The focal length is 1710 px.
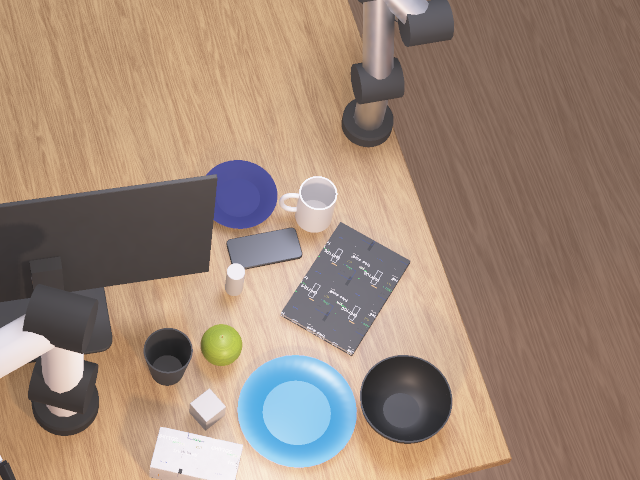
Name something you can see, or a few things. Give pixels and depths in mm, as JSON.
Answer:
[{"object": "phone", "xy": [265, 248], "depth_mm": 3398}, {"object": "plate", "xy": [243, 194], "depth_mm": 3452}]

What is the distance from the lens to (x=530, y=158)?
453.3 cm

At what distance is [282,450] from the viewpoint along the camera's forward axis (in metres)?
3.21

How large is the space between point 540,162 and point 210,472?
1.73 meters

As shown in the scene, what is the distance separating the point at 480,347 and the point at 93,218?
1.58m

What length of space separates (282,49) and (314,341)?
0.67 m

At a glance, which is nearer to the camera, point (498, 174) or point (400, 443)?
point (400, 443)

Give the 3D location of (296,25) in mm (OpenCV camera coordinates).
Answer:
(-50, -459, 3650)

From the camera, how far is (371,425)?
10.460 ft

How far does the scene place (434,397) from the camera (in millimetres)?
3276

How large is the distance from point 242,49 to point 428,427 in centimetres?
91.9

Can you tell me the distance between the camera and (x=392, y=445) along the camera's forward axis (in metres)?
3.25

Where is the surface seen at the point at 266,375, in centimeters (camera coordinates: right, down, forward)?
(-10.3, 26.0, 327.3)

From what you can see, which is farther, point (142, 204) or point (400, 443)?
point (400, 443)

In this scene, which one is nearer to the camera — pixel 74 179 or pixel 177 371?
pixel 177 371

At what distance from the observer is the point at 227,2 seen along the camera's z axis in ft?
12.00

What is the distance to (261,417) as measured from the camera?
127.62 inches

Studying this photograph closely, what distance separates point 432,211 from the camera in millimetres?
4433
